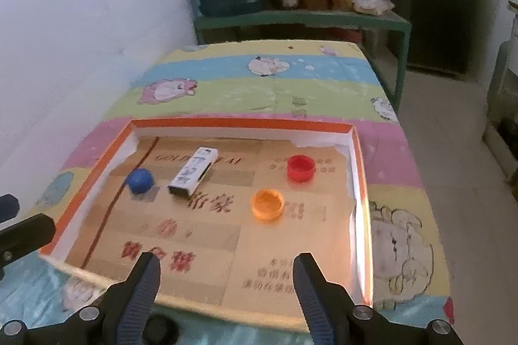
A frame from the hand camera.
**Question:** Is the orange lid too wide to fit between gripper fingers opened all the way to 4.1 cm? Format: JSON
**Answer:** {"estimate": false}

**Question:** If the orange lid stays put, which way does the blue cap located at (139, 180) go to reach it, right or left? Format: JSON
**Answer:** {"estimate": "right"}

